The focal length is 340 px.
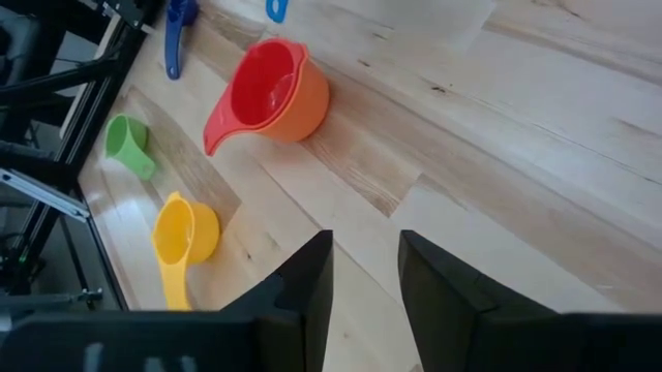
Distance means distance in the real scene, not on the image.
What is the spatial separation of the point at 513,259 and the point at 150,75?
56.3 centimetres

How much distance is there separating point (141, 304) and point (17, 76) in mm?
714

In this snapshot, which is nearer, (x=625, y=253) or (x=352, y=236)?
(x=625, y=253)

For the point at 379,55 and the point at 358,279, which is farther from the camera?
the point at 379,55

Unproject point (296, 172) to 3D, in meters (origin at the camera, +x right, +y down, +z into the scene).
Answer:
(-0.037, -0.016, 0.319)

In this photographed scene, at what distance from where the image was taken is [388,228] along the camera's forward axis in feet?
0.839

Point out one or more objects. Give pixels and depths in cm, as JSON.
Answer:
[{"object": "orange cup", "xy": [301, 103], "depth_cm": 28.3}]

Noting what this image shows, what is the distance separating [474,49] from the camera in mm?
244

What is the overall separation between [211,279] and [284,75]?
0.225m

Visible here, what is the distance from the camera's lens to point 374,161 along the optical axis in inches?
10.76

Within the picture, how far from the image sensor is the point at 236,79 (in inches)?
12.04

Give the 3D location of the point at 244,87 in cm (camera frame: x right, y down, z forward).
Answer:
(-8.5, -9.5, 31.2)

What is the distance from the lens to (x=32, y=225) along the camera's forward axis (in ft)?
2.091

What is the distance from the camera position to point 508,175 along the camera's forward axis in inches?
8.50

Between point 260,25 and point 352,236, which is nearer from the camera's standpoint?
point 352,236

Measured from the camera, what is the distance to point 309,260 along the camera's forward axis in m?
0.081

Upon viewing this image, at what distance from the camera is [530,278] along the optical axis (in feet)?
0.649

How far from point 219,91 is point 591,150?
1.246ft
